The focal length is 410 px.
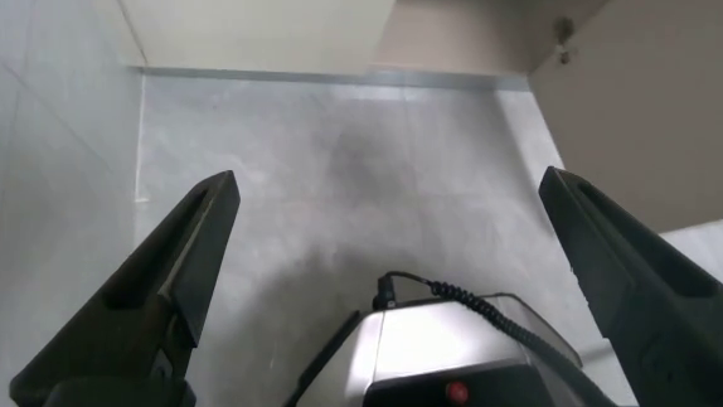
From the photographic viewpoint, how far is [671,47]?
25.07 inches

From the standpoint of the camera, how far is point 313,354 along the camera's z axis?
2.467 ft

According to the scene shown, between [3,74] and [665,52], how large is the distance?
865mm

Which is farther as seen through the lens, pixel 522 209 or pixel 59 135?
pixel 522 209

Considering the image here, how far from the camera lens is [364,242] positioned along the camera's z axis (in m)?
0.836

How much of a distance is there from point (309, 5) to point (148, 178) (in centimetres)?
43.4

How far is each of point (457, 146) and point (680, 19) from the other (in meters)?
0.460

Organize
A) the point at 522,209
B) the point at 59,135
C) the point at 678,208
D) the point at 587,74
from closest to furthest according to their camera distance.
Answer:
the point at 59,135 → the point at 678,208 → the point at 587,74 → the point at 522,209

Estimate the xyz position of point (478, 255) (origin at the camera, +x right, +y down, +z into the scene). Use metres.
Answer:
(0.247, 0.110, 0.881)

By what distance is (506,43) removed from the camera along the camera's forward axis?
0.926m

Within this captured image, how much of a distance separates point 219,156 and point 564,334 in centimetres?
80.7

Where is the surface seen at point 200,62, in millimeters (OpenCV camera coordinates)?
(-283, -248, 716)

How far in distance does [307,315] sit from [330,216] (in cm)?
19.9

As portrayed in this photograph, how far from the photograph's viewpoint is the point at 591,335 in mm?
878

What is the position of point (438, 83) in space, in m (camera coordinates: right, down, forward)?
(0.178, -0.279, 0.957)

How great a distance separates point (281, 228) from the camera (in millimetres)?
806

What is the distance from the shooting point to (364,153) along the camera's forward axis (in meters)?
0.901

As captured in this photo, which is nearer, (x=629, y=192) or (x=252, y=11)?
(x=252, y=11)

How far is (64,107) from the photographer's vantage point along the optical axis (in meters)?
0.485

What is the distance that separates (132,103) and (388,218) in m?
0.529

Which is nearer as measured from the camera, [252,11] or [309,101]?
[252,11]

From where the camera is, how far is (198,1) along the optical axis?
1.921 feet

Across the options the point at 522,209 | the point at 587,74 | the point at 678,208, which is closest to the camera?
the point at 678,208
